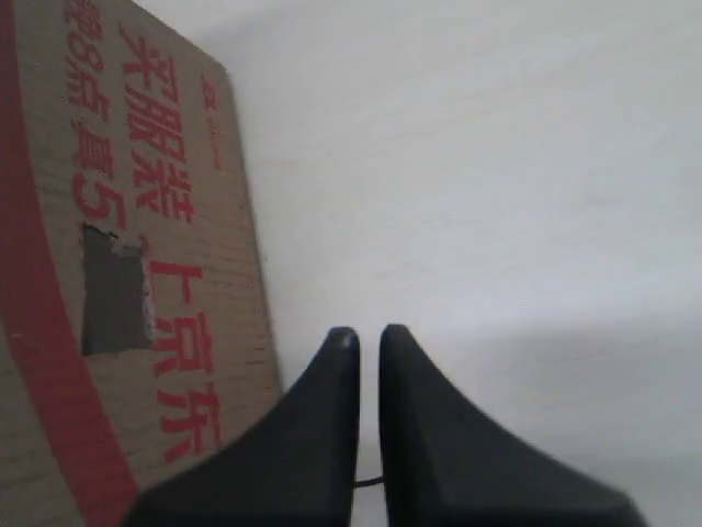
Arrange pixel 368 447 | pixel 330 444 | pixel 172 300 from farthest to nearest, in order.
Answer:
1. pixel 368 447
2. pixel 172 300
3. pixel 330 444

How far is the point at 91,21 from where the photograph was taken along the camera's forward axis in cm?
21.0

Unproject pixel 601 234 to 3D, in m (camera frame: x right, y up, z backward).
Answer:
(0.111, 0.003, -0.241)

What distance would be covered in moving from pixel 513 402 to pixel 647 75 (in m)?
0.16

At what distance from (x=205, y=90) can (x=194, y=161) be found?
0.05 meters

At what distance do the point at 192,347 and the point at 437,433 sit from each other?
16.9cm

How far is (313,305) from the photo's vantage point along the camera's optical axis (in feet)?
0.95

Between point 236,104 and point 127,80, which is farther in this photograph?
point 236,104

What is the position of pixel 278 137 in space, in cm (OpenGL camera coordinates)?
(-4.2, 6.0, -31.5)

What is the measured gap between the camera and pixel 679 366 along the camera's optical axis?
0.22 m

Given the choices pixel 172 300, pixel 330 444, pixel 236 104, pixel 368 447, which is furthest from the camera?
pixel 236 104

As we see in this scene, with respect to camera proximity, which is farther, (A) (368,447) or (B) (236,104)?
(B) (236,104)

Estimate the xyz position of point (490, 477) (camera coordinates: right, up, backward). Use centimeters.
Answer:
(1.6, -2.6, -6.1)

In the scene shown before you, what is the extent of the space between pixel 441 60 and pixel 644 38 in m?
0.09

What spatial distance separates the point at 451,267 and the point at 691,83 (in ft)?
0.43

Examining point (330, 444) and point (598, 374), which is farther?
point (598, 374)

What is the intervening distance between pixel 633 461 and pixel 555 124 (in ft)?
0.49

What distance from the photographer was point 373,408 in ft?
0.88

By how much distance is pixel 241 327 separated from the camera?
266 mm

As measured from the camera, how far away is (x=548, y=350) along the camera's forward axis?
0.24 m

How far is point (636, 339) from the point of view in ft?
0.75

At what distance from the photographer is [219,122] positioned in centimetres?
29.9

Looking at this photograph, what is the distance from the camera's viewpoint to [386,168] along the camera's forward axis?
0.29 m
